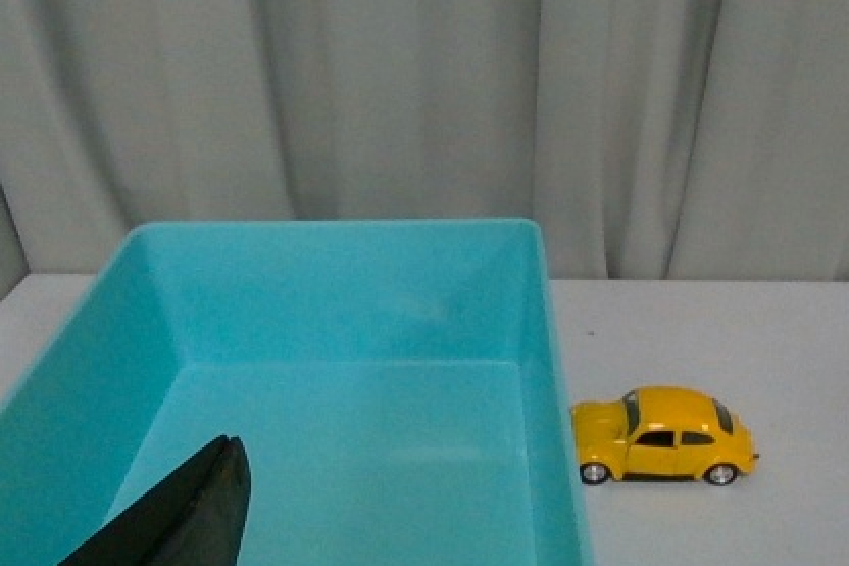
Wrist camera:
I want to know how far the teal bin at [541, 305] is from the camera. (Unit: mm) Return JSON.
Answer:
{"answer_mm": 416}
